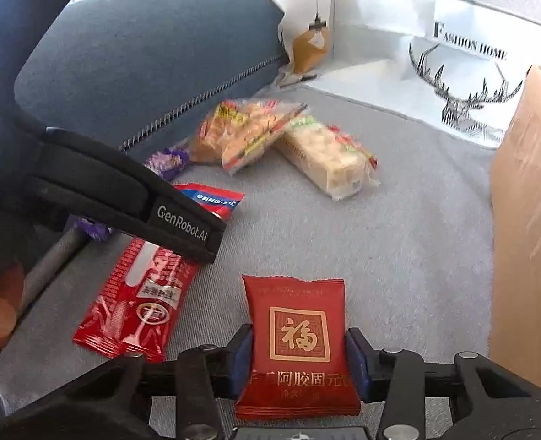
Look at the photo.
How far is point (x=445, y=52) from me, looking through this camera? 442 mm.
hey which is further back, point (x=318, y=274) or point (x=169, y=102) Point (x=169, y=102).
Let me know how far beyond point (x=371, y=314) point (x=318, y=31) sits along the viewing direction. 266 mm.
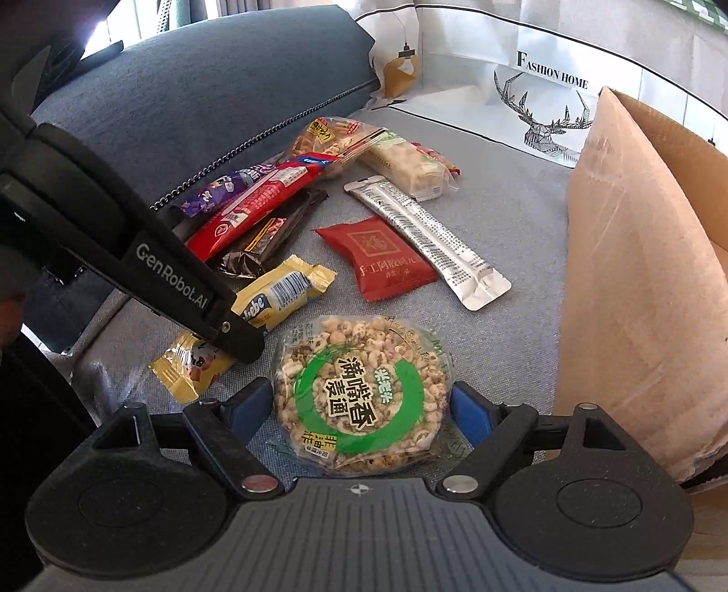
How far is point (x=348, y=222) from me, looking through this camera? 268 mm.
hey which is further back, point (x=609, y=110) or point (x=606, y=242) Point (x=609, y=110).
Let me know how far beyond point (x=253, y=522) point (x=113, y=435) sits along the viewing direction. 21 mm.
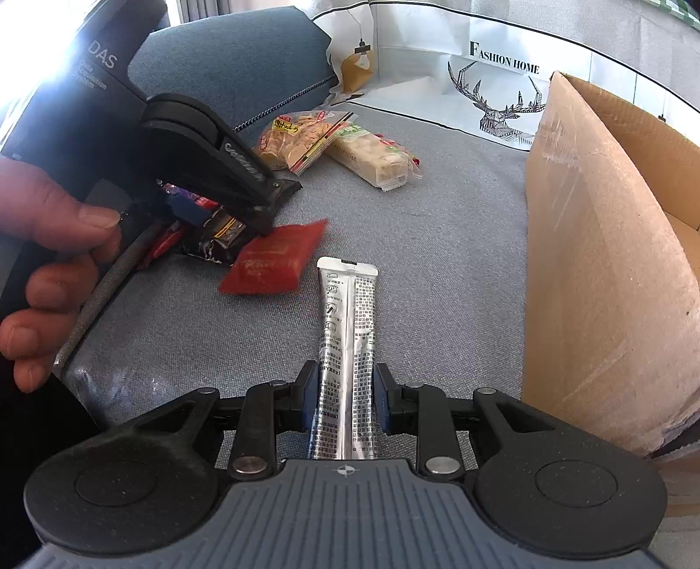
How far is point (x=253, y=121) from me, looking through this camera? 334 mm.
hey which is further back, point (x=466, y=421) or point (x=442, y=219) Point (x=442, y=219).
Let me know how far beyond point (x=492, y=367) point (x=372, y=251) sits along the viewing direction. 56 mm.
